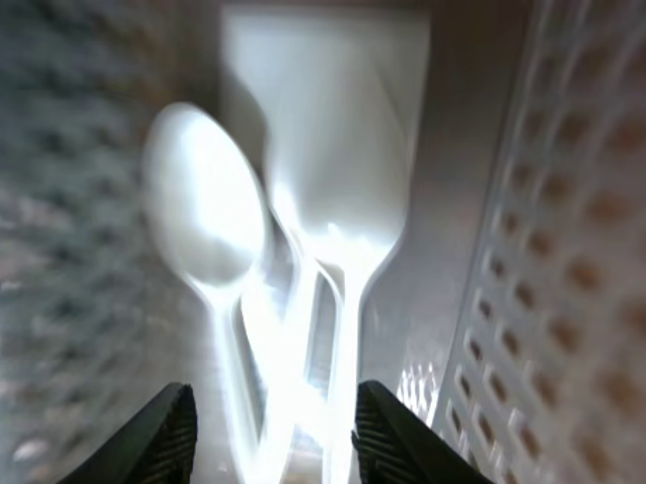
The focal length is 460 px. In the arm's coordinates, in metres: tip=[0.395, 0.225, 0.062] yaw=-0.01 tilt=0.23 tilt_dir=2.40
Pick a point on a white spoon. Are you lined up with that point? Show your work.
White spoon: pixel (207, 218)
Spot straight below the gripper: (301, 297)
Error right in the picture: about -0.032 m
Error up in the picture: about 0.028 m
Picture right, in the arm's axes = (cos(yaw), sin(yaw)) = (cos(-0.01), sin(-0.01)) = (1.000, -0.010)
Picture up, in the arm's axes = (-sin(yaw), cos(yaw)) = (0.010, 1.000)
Move = error right * picture right + error up * picture up = -0.032 * (1.000, -0.010) + 0.028 * (0.010, 1.000) = (-0.032, 0.028) m
Target = tip + move = (0.395, 0.225) + (-0.032, 0.028) = (0.363, 0.253) m
Length of the move = sqrt((-0.032)^2 + 0.028^2) = 0.043 m
Lined up (within 0.02 m)? 0.043 >= 0.02, so no
